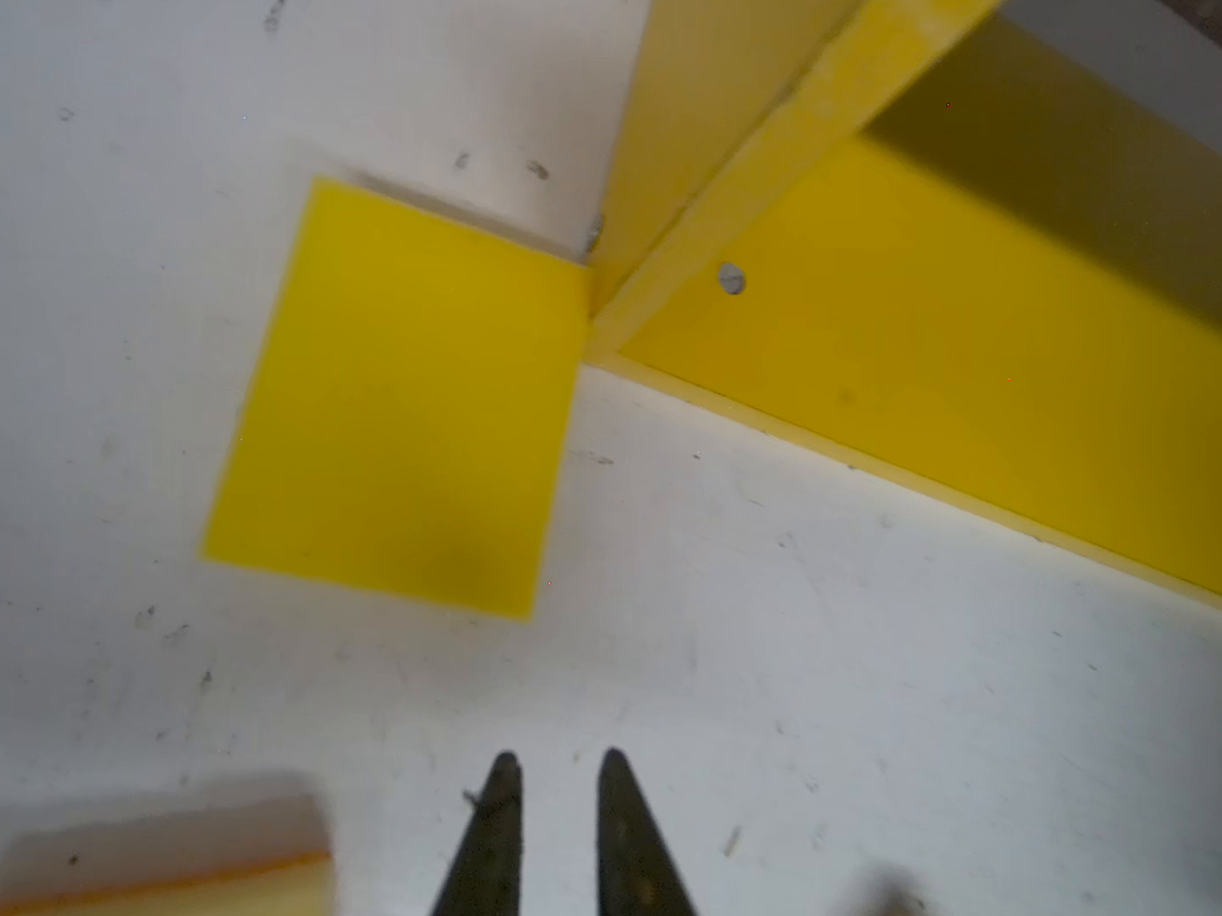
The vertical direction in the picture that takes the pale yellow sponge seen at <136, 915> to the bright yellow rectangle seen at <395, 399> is up.
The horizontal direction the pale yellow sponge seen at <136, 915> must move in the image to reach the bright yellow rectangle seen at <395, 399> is right.
